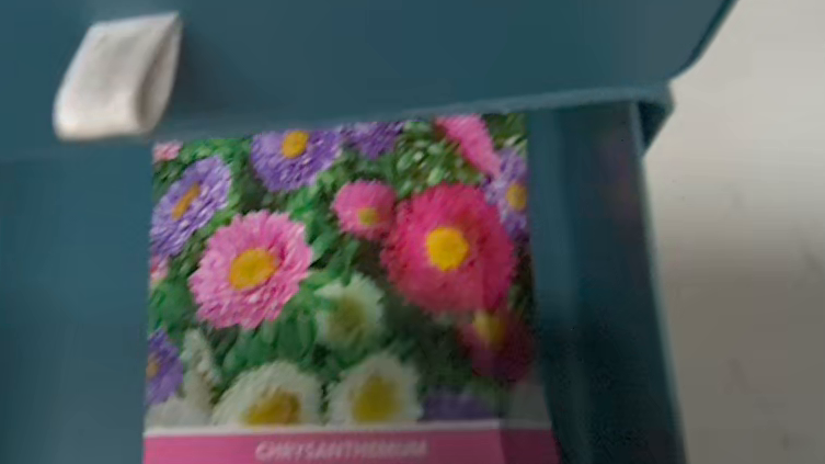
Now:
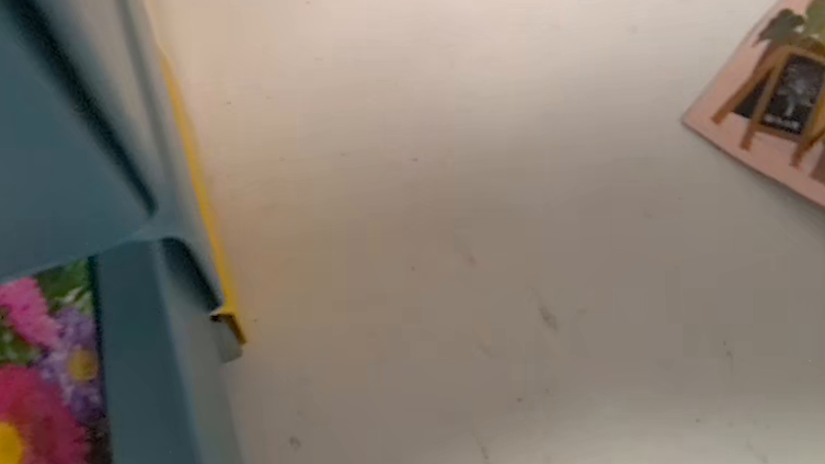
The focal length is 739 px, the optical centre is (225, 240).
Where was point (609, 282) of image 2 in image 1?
out of view
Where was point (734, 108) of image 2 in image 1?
out of view
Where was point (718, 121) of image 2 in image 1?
out of view
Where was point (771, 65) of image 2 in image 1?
out of view
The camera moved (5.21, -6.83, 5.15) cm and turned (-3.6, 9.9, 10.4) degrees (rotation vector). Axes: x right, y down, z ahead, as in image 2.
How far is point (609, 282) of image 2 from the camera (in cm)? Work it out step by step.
Same point in image 1: out of view, so can't triangulate
Depth by eye ≈ 24.1 cm
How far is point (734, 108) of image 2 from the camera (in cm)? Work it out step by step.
Same point in image 1: out of view, so can't triangulate
Depth by eye ≈ 25.1 cm
